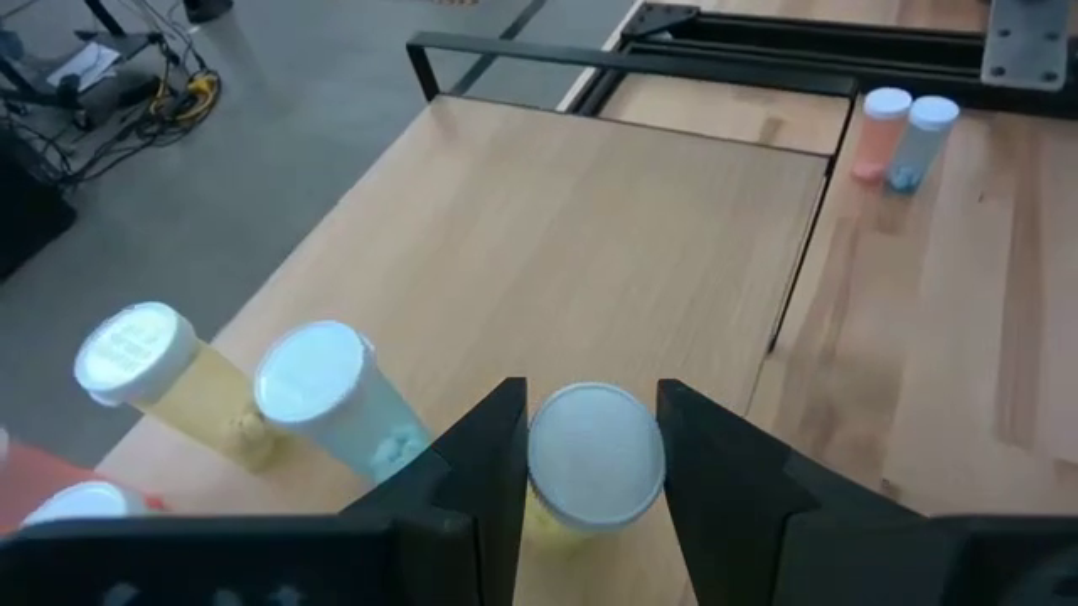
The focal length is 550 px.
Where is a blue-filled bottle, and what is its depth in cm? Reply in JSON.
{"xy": [933, 111], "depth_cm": 34.0}
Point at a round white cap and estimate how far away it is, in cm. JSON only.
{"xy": [888, 101], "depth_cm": 35.1}
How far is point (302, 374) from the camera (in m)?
0.123
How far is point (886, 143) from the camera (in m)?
0.366
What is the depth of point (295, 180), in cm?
192.3
